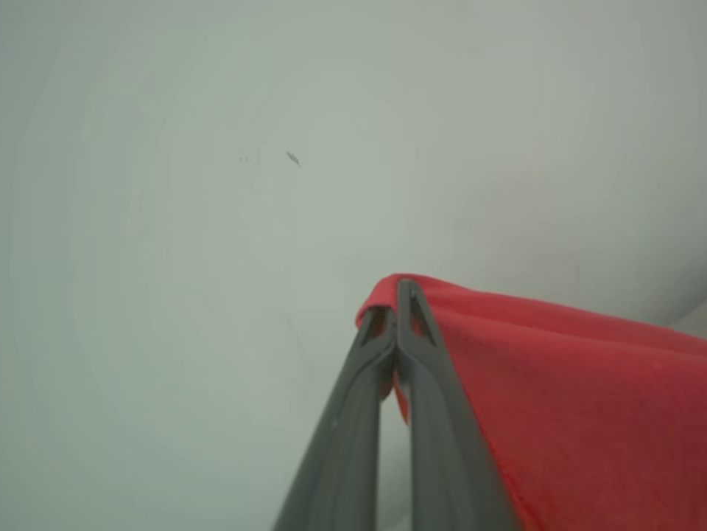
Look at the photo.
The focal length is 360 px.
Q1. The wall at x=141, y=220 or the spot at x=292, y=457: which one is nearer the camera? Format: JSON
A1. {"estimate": "wall at x=141, y=220"}

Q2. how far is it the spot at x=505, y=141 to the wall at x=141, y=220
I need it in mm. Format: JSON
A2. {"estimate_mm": 301}

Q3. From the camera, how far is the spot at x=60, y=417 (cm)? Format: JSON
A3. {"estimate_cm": 31.4}

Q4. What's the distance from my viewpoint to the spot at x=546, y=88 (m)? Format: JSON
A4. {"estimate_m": 0.293}

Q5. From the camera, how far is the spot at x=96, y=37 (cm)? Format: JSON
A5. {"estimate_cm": 24.5}

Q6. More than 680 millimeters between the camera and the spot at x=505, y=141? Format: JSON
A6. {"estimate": false}

